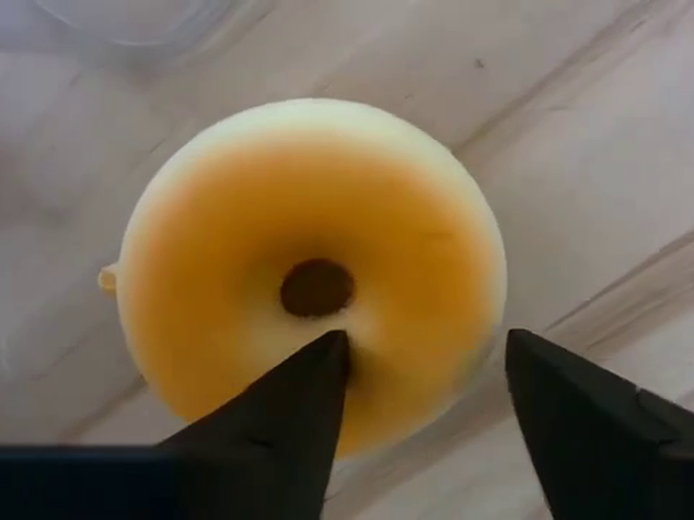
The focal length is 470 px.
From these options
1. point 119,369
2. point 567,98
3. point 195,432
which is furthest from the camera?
point 119,369

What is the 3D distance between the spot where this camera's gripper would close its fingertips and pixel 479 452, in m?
0.045

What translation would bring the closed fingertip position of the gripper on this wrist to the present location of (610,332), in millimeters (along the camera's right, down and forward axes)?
(51, -1, 11)

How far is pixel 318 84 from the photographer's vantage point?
0.105 m

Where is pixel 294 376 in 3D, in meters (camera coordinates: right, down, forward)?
(-0.009, 0.020, 0.079)

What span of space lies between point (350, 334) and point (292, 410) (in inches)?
1.09

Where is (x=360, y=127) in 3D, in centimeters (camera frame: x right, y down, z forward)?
(0.2, -2.2, 8.0)

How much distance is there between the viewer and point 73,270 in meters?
0.117

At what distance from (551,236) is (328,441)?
7.2 centimetres

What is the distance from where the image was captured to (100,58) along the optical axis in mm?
104

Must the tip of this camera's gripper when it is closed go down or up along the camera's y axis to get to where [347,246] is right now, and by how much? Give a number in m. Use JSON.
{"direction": "up", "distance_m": 0.023}

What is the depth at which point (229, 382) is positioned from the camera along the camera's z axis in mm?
91

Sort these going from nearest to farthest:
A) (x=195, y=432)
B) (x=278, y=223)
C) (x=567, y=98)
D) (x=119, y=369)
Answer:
1. (x=195, y=432)
2. (x=278, y=223)
3. (x=567, y=98)
4. (x=119, y=369)

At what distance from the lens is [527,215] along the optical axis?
0.366 feet

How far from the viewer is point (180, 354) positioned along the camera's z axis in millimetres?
89

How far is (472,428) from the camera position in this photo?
0.420 ft

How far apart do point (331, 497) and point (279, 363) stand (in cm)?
6.6

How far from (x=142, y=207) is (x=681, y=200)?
0.122m

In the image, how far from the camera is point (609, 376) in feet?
0.251

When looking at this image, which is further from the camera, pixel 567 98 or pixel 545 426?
pixel 567 98

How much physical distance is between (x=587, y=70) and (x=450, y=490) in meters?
0.118

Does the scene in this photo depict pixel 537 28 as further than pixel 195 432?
Yes

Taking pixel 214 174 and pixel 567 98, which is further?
pixel 567 98

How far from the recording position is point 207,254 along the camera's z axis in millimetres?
85

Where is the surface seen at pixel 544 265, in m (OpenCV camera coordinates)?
(0.050, 0.001, 0.115)

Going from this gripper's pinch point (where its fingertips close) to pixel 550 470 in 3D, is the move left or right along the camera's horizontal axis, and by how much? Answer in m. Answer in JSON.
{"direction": "right", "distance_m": 0.017}

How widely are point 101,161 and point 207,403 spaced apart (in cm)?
6.0
